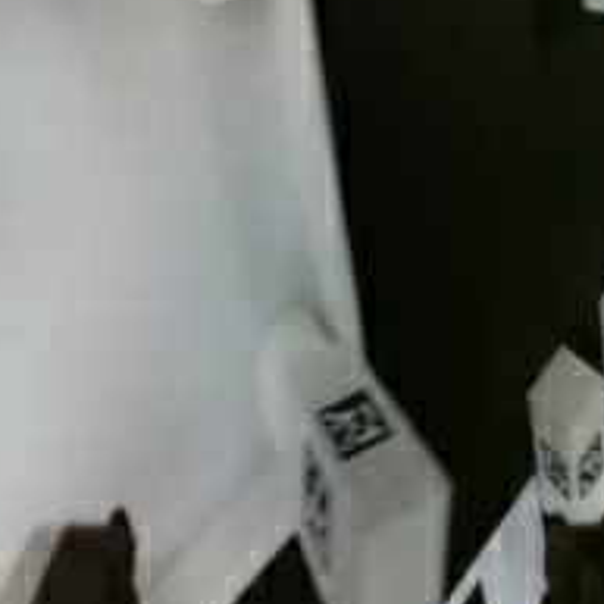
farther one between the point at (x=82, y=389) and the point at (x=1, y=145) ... The point at (x=82, y=389)
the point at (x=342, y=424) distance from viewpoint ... 17.0 centimeters
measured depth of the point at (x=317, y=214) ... 20.4 centimeters
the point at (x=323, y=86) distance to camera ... 20.9 centimeters
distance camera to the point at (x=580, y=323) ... 32.0 centimeters
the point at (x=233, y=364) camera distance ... 21.2 centimeters
